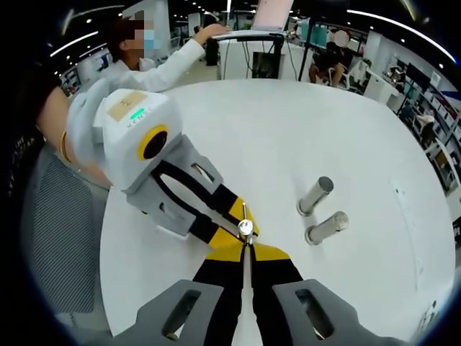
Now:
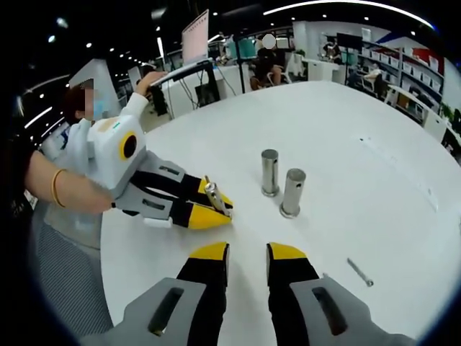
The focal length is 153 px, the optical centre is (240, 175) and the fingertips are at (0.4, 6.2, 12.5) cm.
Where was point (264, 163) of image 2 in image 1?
[315, 189]
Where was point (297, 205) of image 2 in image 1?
[323, 238]
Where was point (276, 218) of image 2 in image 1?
[299, 239]
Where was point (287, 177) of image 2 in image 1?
[332, 217]
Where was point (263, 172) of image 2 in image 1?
[309, 193]
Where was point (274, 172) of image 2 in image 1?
[319, 199]
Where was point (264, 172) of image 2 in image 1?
[310, 194]
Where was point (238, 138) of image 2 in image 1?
[290, 133]
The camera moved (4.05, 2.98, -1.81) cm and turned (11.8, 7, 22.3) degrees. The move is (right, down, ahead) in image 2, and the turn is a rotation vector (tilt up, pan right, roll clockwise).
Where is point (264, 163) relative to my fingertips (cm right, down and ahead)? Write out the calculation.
In image 1: (315, 189)
Lens distortion: too large to triangulate
Estimated depth ~ 17.1 cm
Right of the camera = (x - centre x) * depth / focal length = (264 - 240) * 17.1 / 153 = 2.7 cm
Down from the camera = (y - centre y) * depth / focal length = (163 - 175) * 17.1 / 153 = -1.3 cm
Offset = (right, down, depth) - fingertips = (2.7, -1.3, 17.1) - (0.4, 6.2, 12.5) = (2.3, -7.5, 4.6) cm
Between the fingers? no
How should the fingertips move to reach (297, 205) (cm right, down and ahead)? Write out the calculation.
In image 1: (323, 238)
Lens distortion: too large to triangulate
Estimated depth ~ 16.2 cm
Right of the camera ~ 6.5 cm
Down from the camera ~ 3.4 cm
Offset = (right, down, depth) - fingertips = (6.5, 3.4, 16.2) - (0.4, 6.2, 12.5) = (6.1, -2.8, 3.7) cm
Between the fingers? no
